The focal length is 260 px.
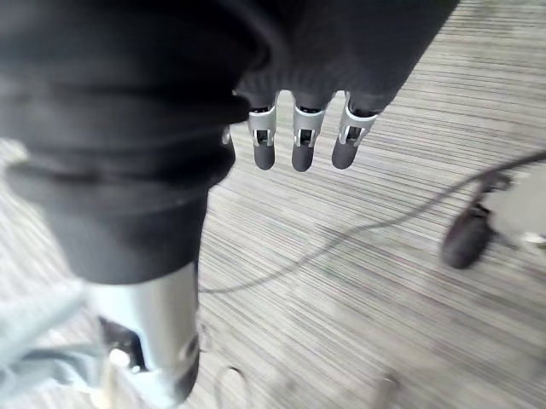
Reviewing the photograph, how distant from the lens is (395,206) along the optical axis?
54.7 centimetres

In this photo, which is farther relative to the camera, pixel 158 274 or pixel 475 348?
pixel 475 348

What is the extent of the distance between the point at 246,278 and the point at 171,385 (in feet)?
2.194

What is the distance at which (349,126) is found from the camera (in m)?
0.138

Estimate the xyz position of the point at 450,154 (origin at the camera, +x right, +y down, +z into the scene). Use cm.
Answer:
(35.9, -11.8, 50.3)

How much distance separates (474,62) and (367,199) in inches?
12.73

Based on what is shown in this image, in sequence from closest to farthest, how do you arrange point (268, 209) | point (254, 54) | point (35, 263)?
point (254, 54) → point (268, 209) → point (35, 263)

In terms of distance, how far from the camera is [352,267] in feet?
1.915

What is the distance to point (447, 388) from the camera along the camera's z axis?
0.483 metres

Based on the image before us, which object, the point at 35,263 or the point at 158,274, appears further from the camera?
the point at 35,263

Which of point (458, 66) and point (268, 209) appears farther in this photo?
point (268, 209)

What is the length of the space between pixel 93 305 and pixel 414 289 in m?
0.584

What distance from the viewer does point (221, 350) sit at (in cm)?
77.2

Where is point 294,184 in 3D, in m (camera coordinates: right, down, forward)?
(0.075, -0.079, 0.666)

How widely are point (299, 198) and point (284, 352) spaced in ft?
1.306

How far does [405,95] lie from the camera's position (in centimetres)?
54.4

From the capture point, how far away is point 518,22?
453mm

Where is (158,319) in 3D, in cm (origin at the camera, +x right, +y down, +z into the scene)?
(-3.0, 2.9, 7.1)

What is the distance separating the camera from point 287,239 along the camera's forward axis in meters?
0.671

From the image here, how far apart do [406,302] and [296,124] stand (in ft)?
1.694

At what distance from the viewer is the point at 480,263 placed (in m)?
0.473

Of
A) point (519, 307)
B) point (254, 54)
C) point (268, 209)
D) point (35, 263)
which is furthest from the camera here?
point (35, 263)

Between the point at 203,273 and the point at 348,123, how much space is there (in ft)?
2.519
